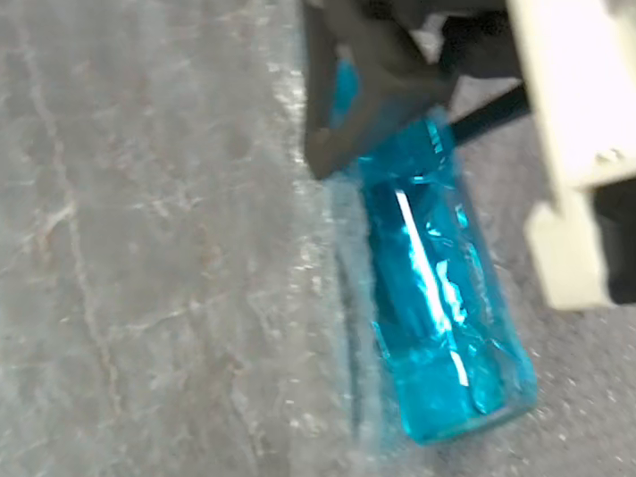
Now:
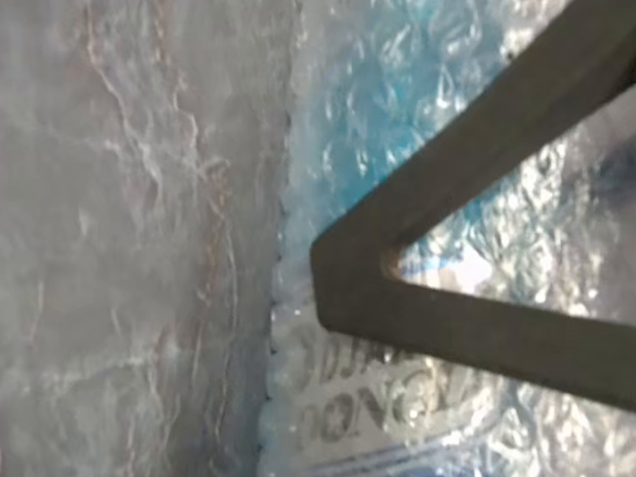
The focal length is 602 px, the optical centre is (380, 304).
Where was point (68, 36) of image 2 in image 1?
[106, 158]
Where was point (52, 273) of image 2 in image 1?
[122, 275]
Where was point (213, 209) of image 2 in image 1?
[201, 226]
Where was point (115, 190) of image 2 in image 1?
[145, 227]
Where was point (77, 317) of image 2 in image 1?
[139, 295]
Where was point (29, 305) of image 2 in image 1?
[114, 292]
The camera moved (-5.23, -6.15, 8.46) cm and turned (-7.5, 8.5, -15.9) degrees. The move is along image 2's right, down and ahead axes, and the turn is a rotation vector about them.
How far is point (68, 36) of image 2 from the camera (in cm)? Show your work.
In image 1: (106, 158)
Lens distortion: small, but non-square pixels can throw off triangulation
Depth by eye ≈ 11.6 cm
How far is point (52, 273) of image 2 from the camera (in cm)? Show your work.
In image 1: (122, 275)
Lens distortion: small
Without the rotation = (122, 275) rotated by (7.5, -8.5, 15.9) degrees = (33, 100)
Parallax in y = 100 − 273 = -173 px
Pixels from centre = 100 − 304 = -204 px
Depth = (focal length × move down − pixels from centre × move ahead) / parallax = (602 × (-6.15) − (-204) × 8.46) / (-173) = (-3702.3 − (-1725.84)) / (-173) = -1976.46 / (-173) = 11.4 cm
